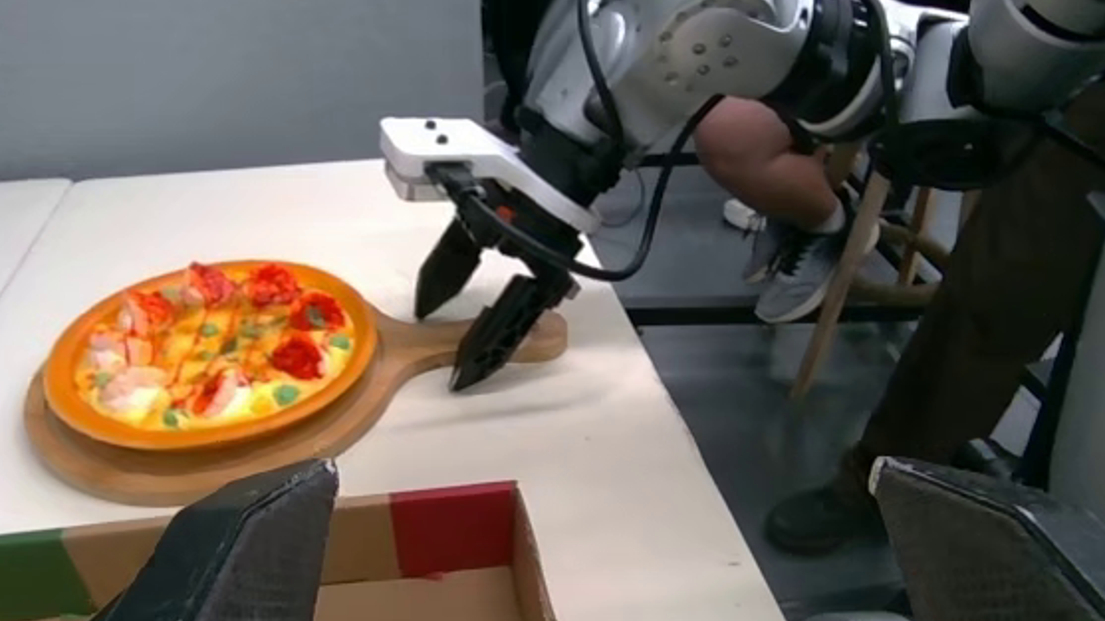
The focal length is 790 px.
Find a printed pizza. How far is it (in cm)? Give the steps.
Position in the image: (233, 344)
Edge pixels: (84, 354), (353, 336)
Size in the image = sqrt((353 - 84)^2 + (354 - 336)^2) = 270 px
Physical size ≈ 13.7 cm
Distance = focal length * physical size / size in the image = 790 * 13.7 / 270 = 40.1 cm
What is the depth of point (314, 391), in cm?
39.1
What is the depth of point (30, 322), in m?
0.480
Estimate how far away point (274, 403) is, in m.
0.383
